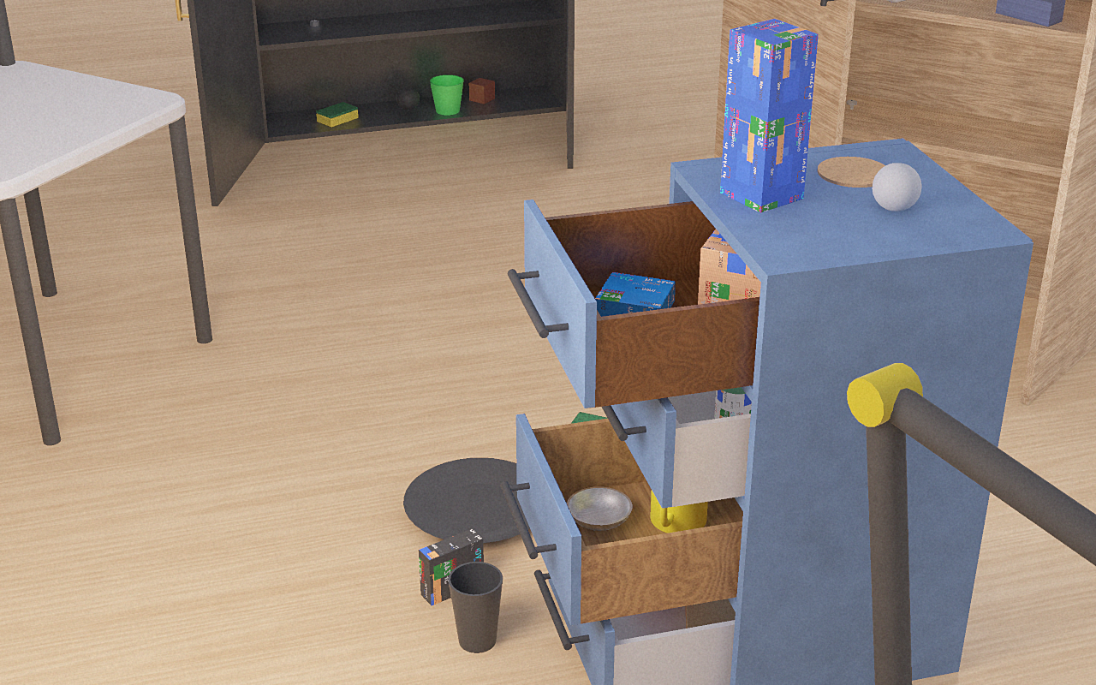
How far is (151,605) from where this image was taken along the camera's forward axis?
2.09 m

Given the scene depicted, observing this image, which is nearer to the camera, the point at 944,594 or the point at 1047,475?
the point at 944,594

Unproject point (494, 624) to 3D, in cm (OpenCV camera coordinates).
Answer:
(-7.1, 37.2, 199.0)

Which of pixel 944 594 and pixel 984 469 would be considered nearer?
pixel 984 469

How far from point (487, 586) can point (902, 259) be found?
72.8 cm

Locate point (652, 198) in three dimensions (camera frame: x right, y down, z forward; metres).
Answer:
(0.228, -0.314, 3.289)

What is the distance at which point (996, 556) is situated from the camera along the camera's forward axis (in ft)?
7.17

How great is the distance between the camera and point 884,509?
158.3 centimetres

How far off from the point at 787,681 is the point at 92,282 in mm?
1672

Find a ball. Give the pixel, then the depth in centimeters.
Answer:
[896, 187], 170.6 centimeters

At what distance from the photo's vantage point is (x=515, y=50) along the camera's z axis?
149.97 inches

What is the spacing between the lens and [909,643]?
1650mm

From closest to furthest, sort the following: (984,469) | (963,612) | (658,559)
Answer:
1. (984,469)
2. (658,559)
3. (963,612)

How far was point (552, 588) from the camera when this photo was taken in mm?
2085

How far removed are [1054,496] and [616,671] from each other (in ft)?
2.06

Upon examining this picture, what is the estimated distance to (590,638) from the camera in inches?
74.68

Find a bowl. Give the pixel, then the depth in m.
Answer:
[599,508], 1.993 m

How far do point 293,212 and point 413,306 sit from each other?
0.52m

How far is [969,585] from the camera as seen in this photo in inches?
74.78
